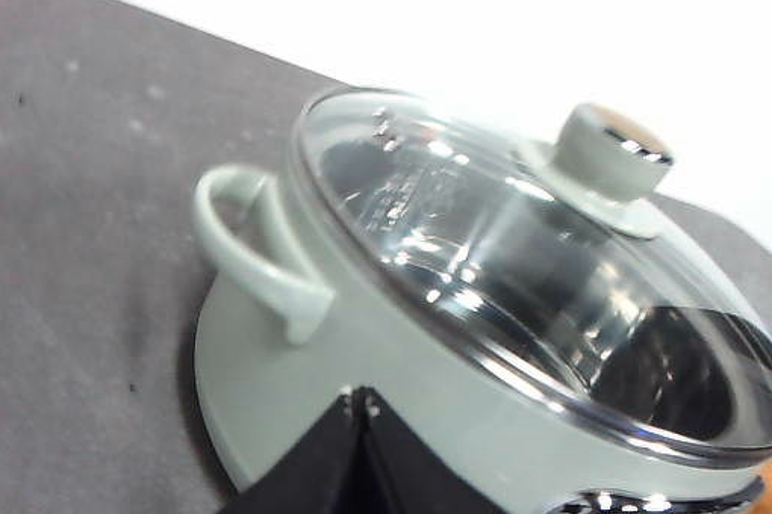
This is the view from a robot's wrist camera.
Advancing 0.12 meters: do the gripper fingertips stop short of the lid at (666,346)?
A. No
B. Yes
B

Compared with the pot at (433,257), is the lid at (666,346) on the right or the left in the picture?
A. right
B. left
A

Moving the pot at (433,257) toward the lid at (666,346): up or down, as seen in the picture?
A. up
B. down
B

